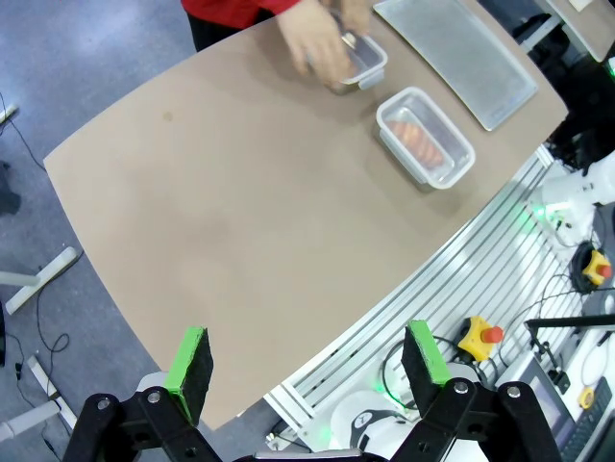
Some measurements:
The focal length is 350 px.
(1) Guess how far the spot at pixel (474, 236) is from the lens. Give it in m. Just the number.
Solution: 0.795
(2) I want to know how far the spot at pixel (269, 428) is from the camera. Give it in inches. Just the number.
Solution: 51.6
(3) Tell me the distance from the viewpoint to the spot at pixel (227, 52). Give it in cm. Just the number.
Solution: 62.9
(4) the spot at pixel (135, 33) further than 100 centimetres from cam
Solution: Yes.
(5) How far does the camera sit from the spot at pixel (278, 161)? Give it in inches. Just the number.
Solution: 23.7
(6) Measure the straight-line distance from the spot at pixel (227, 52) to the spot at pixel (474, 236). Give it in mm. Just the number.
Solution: 706
